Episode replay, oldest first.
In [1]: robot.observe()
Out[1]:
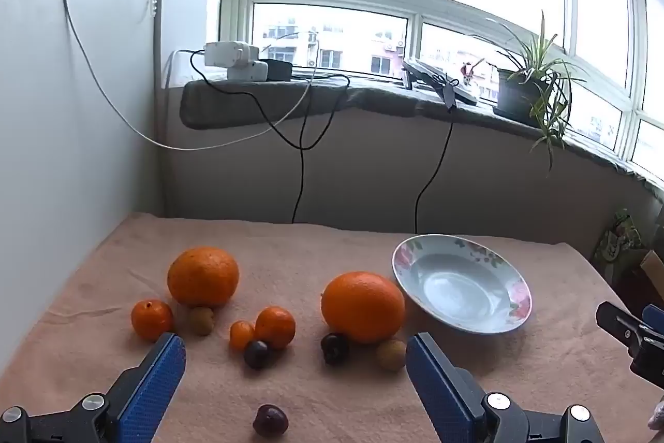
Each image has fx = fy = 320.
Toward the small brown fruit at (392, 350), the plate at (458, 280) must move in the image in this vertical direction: down.
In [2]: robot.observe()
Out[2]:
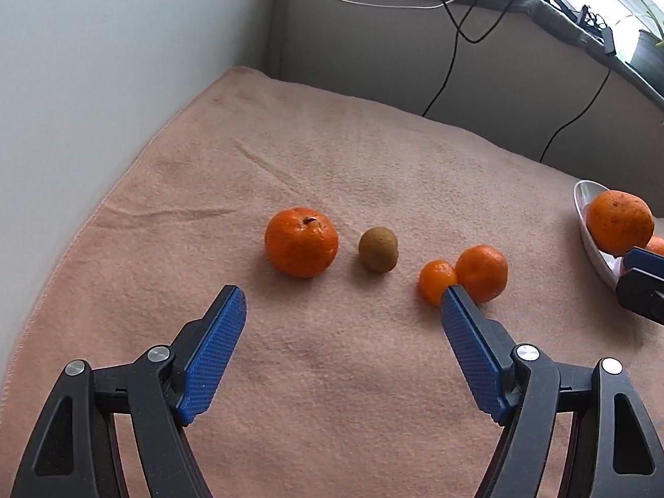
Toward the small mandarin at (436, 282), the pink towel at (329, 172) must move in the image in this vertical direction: down.
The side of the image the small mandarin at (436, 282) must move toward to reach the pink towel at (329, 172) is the left.
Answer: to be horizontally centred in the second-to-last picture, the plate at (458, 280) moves left.
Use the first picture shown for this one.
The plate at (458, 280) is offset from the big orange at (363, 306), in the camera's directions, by 5.8 inches to the right, 0.3 inches up and 4.0 inches forward.
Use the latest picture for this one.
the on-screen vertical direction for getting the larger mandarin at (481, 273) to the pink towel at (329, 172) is up
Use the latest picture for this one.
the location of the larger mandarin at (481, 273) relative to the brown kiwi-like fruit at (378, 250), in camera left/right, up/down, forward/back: 2.5 inches to the right, 0.6 inches down and 0.2 inches back
